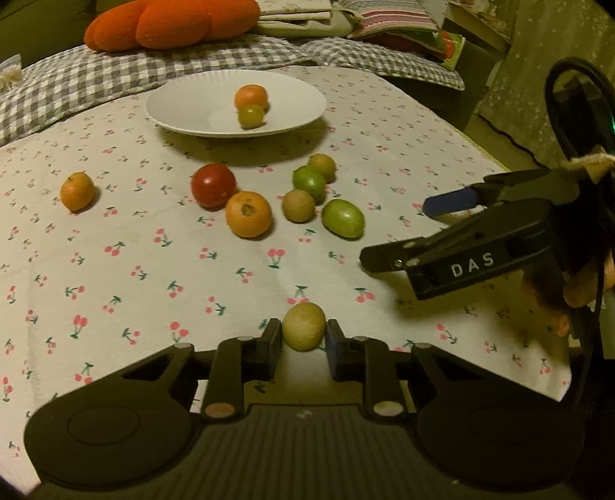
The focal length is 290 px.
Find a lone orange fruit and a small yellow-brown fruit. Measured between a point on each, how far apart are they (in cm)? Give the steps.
Lone orange fruit: at (77, 191), depth ≈ 18.7 cm
Small yellow-brown fruit: at (304, 325), depth ≈ 14.7 cm
Gap across the image ≈ 21.9 cm
Depth gap = 18.7 − 14.7 = 4.0 cm
Straight-line distance = √(gap across the image² + depth gap²) = √(21.9² + 4.0²) = 22.3 cm
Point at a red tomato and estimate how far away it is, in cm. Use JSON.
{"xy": [213, 185], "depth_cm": 20.6}
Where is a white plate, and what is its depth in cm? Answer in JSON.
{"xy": [185, 103], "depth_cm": 29.4}
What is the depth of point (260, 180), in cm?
25.4
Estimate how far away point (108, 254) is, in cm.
18.2
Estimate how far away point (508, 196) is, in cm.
14.9
